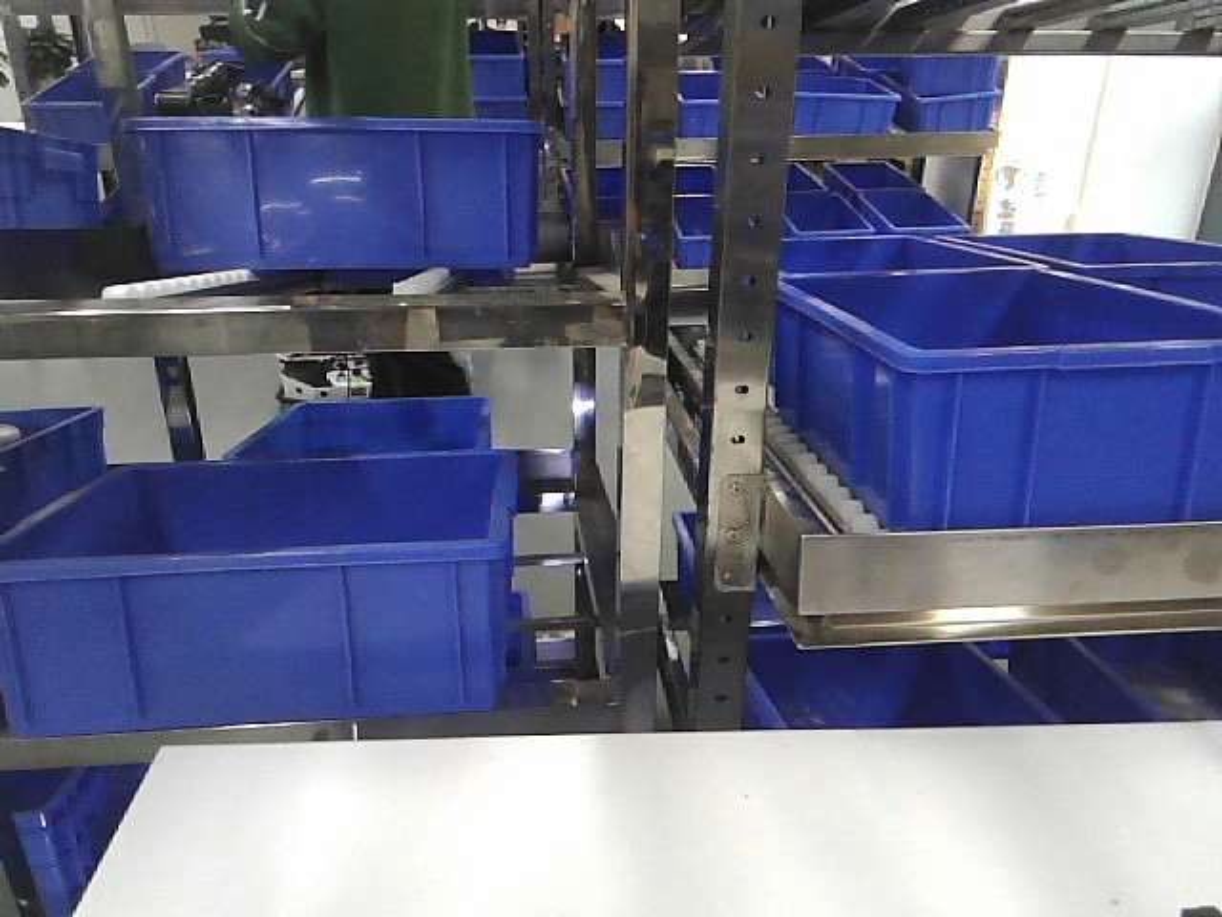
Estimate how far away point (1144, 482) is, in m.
0.775
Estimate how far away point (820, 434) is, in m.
0.993
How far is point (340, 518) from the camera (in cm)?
116.1
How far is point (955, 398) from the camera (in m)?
0.742
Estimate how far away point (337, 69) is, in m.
2.053
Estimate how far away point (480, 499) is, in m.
1.172
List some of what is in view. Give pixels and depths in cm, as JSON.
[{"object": "large blue plastic bin", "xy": [275, 587], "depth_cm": 85.1}, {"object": "upper blue plastic bin", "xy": [220, 191], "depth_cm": 111.4}, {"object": "right blue plastic bin", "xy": [978, 396], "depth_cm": 74.4}]
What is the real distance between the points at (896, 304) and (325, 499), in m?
0.747
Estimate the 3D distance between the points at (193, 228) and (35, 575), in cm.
48.3
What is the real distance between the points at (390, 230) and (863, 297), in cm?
58.2
